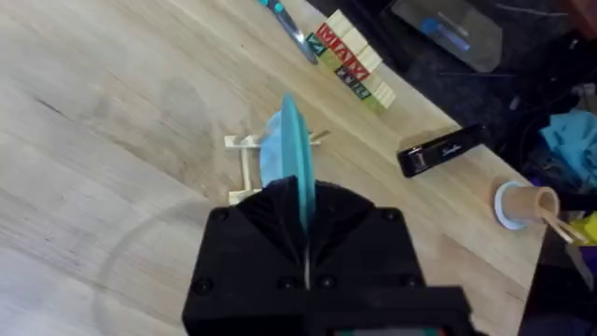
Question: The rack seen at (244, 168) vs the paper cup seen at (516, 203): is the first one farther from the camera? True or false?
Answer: false

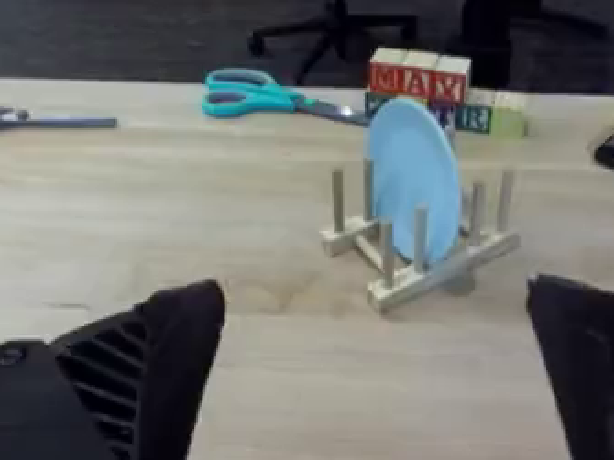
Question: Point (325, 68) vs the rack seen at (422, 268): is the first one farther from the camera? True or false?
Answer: true

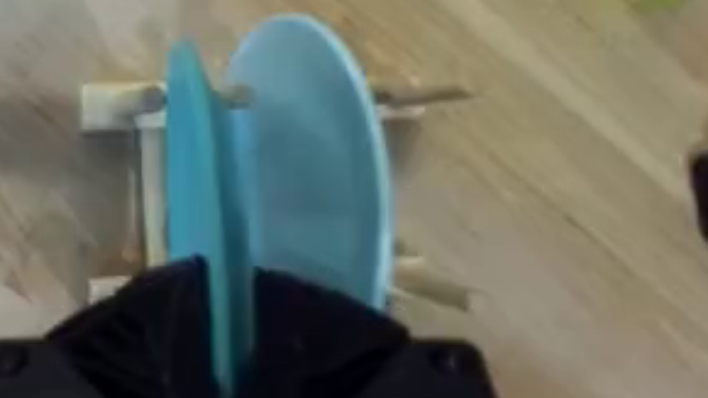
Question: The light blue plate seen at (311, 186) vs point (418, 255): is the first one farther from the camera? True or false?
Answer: false

